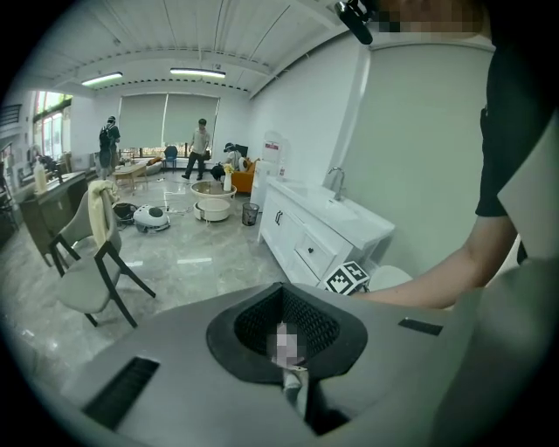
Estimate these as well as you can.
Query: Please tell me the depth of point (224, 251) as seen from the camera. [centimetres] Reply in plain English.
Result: The depth of point (224, 251) is 136.1 cm.
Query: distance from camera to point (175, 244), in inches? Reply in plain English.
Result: The camera sees point (175, 244) at a depth of 48.5 in.
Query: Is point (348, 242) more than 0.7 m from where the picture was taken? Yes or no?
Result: no
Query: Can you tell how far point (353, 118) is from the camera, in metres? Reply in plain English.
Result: Point (353, 118) appears at a camera distance of 1.041 m.
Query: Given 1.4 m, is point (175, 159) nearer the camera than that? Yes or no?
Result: no
